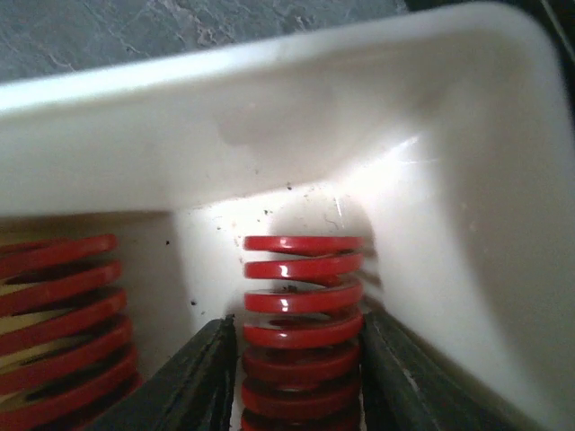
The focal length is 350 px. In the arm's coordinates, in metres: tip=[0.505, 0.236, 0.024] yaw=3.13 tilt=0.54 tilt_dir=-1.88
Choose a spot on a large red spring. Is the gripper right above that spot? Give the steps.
Large red spring: pixel (300, 361)
Where the gripper would land: (288, 334)
Error right in the image ≈ -0.001 m
Error up in the image ≈ -0.001 m
Image right, in the arm's axes = (cos(yaw), sin(yaw)) = (cos(3.13), sin(3.13)) = (-1.000, 0.012)
Image up, in the arm's axes = (-sin(yaw), cos(yaw)) = (-0.012, -1.000)
Move = error right × image right + error up × image up = -0.001 × (-1.000, 0.012) + (-0.001) × (-0.012, -1.000) = (0.001, 0.001) m
Goal = tip + move = (0.505, 0.236) + (0.001, 0.001) = (0.506, 0.237) m
Distance to move = √(0.001² + 0.001²) = 0.001 m
Lined up (within 0.02 m)? 0.001 < 0.02, so yes
